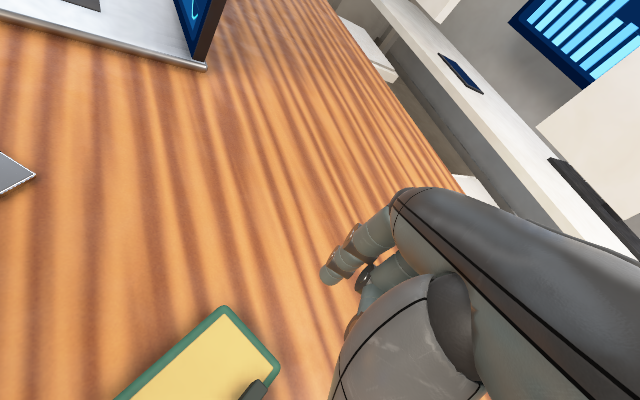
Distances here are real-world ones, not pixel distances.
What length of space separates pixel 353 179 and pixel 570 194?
173.6 centimetres

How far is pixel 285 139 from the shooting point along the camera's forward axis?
612 millimetres

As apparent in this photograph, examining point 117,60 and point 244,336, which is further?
point 117,60

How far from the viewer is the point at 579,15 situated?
216.3 centimetres

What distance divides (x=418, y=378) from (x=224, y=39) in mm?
782

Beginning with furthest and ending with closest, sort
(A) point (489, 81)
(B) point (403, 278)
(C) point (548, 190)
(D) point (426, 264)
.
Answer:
(A) point (489, 81) > (C) point (548, 190) > (B) point (403, 278) > (D) point (426, 264)

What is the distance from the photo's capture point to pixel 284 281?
42.1 cm

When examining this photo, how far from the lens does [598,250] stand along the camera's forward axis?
0.073 m

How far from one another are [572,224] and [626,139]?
0.396 metres

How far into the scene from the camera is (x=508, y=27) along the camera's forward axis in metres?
3.159

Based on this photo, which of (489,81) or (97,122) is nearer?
(97,122)

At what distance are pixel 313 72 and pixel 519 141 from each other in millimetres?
1584

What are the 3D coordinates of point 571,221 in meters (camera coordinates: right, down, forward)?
(1.125, 0.096, 1.460)

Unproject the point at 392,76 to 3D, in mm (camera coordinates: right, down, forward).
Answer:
(463, -789, 2085)

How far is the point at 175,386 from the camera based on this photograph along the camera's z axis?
0.868 ft

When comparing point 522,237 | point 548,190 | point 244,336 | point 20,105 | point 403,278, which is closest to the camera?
point 522,237

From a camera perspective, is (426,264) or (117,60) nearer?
(426,264)

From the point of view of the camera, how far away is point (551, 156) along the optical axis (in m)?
2.199

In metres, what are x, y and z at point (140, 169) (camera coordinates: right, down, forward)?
(-0.223, -0.038, 0.405)

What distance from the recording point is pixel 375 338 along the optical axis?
3.42 inches

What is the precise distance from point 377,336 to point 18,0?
2.057 ft

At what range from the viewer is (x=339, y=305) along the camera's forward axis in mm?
446

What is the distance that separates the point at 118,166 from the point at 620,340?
0.451 m
